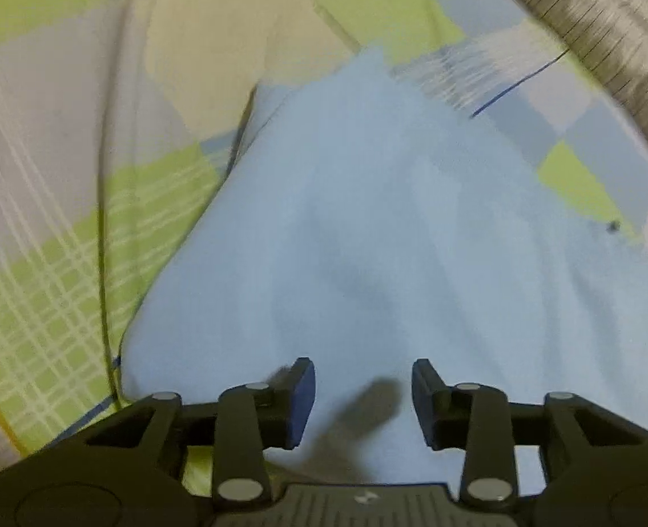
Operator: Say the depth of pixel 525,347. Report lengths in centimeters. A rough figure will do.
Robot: 21 cm.
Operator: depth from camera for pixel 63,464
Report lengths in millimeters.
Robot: 60 mm.
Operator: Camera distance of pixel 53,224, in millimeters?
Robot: 164 mm.
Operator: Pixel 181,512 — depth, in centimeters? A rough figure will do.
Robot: 5 cm.
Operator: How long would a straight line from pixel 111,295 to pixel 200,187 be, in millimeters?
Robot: 71 mm.
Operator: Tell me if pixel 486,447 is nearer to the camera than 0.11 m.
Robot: Yep.
